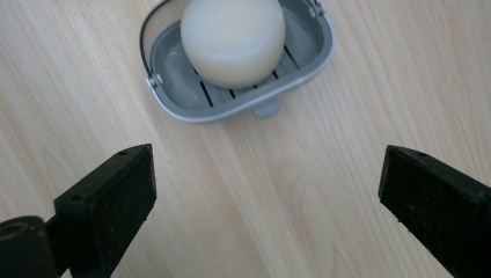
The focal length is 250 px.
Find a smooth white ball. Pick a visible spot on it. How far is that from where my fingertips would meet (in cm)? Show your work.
Where the fingertips would meet: pixel (265, 153), depth ≈ 11.2 cm
Smooth white ball: pixel (232, 29), depth ≈ 15.9 cm
Forward = object depth − fingertip depth = 15.9 − 11.2 = 4.7 cm
Right of the fingertips ≈ -1.7 cm
Down from the fingertips ≈ -7.6 cm
Straight-line distance = √(forward² + right² + down²) = √(4.7² + (-1.7)² + (-7.6)²) = 9.1 cm
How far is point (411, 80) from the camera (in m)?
0.24
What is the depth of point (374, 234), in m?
0.25
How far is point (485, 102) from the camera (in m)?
0.25
